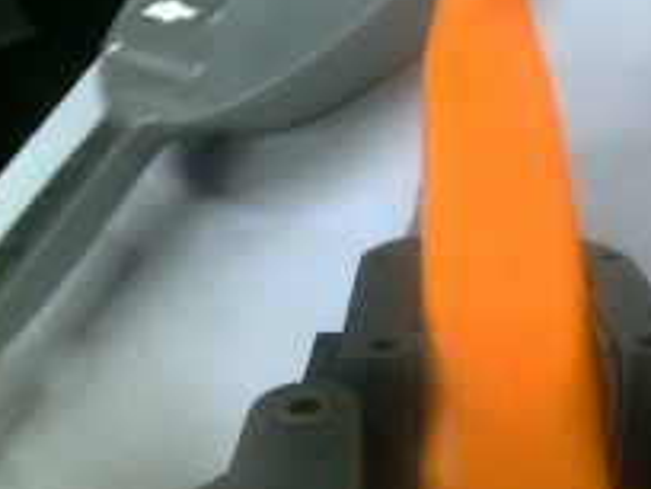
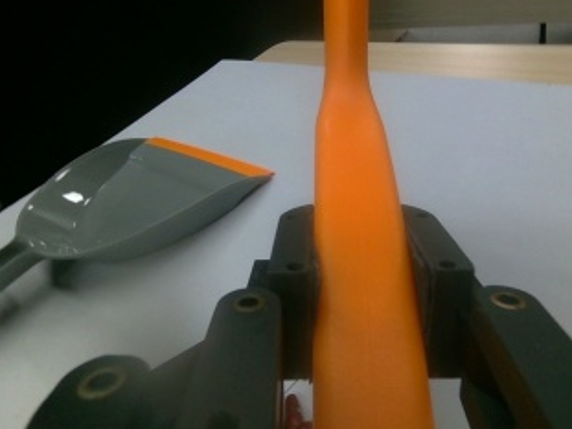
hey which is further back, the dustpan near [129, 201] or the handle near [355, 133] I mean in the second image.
dustpan
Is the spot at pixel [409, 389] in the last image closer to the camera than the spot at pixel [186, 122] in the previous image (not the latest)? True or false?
true
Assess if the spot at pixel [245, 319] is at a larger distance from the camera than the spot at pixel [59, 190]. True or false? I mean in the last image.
false
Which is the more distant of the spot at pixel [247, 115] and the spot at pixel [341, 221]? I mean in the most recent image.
spot at pixel [247, 115]
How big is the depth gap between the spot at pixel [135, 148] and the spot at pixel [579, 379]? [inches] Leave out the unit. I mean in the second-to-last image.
6.2
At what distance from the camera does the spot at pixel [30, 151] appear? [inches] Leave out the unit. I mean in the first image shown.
15.2
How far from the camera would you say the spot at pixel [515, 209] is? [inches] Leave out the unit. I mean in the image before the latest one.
3.4
